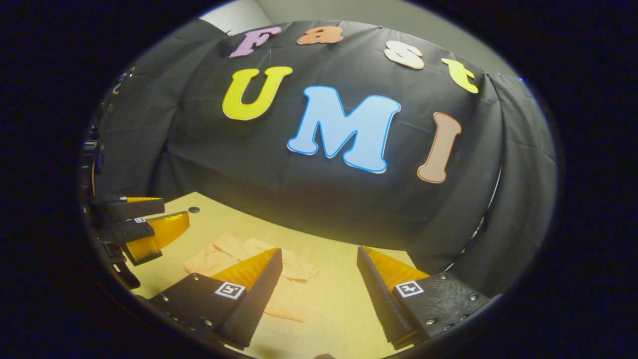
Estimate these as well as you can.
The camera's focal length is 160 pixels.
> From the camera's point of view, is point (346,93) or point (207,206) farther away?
Point (207,206).
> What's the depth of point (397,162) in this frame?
That's 50.2 cm.
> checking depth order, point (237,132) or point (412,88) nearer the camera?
Closer: point (412,88)
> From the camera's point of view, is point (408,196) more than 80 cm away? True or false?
False.
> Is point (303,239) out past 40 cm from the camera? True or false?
True.
